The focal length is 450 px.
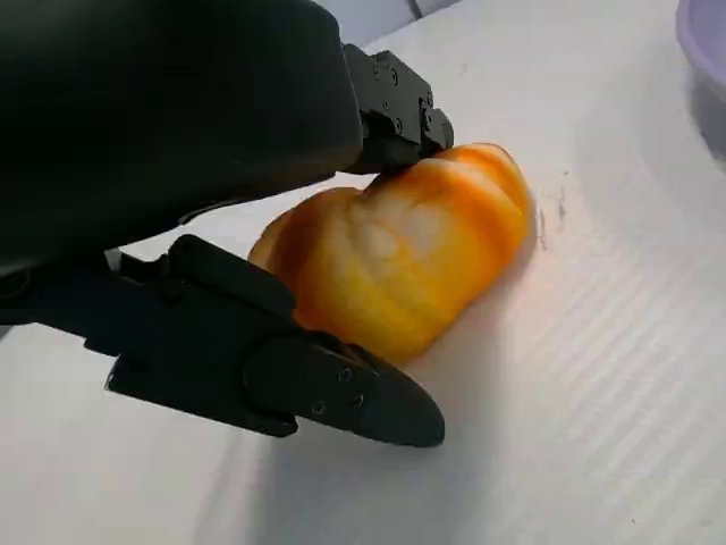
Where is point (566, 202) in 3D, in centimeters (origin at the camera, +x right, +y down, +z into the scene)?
(7.1, -2.6, 15.9)

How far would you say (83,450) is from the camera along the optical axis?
9.39 inches

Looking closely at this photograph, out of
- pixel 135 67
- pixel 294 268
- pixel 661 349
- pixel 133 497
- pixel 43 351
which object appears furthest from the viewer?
pixel 43 351

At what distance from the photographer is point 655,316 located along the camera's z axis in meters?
0.12

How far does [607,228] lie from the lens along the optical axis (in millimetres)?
143

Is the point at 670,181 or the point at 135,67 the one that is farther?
the point at 670,181

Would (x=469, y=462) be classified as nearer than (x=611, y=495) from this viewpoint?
No

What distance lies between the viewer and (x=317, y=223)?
136 mm

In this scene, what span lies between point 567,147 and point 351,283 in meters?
0.11

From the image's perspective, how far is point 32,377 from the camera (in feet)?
1.21

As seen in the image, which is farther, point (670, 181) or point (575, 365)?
point (670, 181)

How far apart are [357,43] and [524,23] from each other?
0.686 ft

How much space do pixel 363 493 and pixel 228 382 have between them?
66 mm

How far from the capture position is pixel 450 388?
13.8 cm

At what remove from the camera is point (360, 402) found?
0.10 meters

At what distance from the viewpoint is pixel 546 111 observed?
0.647 feet

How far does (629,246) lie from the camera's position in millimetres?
134

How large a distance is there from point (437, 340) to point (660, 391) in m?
0.07

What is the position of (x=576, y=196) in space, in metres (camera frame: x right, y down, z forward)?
(0.074, -0.028, 0.158)

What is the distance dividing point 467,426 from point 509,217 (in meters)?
0.06

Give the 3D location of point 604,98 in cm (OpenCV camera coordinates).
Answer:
(9.6, -7.3, 18.2)

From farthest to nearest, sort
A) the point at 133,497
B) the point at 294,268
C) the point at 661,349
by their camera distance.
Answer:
the point at 133,497 → the point at 294,268 → the point at 661,349

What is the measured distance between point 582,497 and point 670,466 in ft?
0.06
